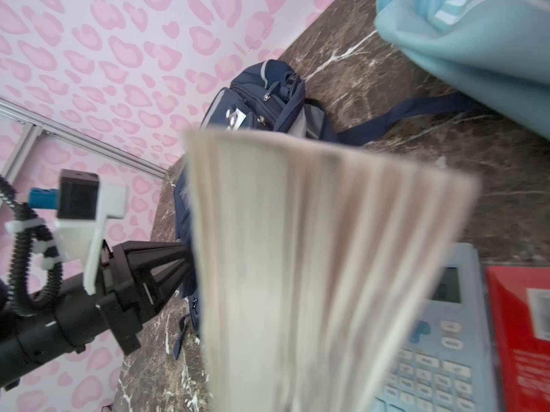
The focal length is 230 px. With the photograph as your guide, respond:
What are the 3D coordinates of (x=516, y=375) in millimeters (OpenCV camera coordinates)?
(142, 94, 146)

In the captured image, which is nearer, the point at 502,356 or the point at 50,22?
the point at 502,356

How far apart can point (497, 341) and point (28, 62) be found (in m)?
0.941

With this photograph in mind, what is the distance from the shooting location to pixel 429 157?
0.224 meters

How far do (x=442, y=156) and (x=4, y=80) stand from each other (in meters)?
0.985

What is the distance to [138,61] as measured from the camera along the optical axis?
21.08 inches

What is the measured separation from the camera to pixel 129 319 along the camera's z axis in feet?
0.616

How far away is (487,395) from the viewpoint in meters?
0.147

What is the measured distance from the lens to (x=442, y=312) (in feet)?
0.566

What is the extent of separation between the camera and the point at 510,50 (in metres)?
0.152

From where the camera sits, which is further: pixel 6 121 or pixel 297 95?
pixel 6 121

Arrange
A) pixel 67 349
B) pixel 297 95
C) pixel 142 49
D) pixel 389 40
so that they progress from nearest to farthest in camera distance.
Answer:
pixel 67 349, pixel 389 40, pixel 297 95, pixel 142 49

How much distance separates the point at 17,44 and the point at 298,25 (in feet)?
2.115

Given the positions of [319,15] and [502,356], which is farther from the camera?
[319,15]

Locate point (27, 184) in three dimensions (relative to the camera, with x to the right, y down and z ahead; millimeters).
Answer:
(-734, -61, 636)

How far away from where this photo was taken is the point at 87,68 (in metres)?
0.551

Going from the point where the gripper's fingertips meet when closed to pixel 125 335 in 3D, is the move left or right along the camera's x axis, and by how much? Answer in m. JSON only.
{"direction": "left", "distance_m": 0.120}

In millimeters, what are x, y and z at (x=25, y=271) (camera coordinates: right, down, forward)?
(-181, 45, 156)

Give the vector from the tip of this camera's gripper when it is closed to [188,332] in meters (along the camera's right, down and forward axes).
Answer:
(-0.158, 0.174, 0.335)

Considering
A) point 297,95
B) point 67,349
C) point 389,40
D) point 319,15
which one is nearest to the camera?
point 67,349

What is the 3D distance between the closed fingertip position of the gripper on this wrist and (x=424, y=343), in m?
0.146

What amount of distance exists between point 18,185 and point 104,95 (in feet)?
1.158

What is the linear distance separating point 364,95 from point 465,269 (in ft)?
0.700

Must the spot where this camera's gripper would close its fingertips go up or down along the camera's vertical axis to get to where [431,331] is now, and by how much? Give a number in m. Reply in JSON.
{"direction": "down", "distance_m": 0.034}

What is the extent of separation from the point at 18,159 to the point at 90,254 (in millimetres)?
758

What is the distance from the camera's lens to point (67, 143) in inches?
28.68

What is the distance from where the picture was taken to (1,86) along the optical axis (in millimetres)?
589
